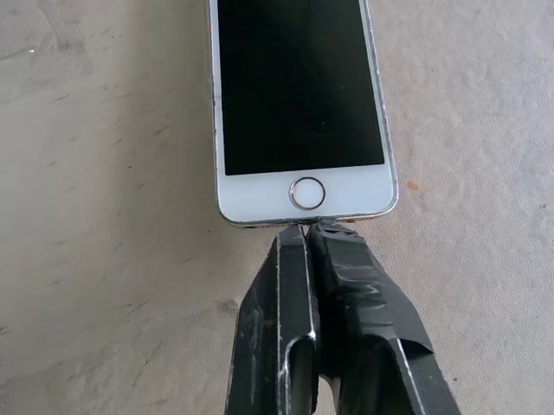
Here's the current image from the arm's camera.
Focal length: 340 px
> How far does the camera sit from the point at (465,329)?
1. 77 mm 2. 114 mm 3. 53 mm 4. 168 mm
2. 114 mm
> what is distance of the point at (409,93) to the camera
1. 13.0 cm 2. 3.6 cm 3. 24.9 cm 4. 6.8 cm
1. 13.0 cm
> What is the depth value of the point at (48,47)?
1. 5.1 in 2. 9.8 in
1. 5.1 in
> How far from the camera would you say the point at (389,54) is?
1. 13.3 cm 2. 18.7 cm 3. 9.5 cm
1. 13.3 cm
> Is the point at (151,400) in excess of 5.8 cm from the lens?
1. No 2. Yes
2. Yes
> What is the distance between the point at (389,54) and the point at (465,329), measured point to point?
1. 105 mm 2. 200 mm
1. 105 mm
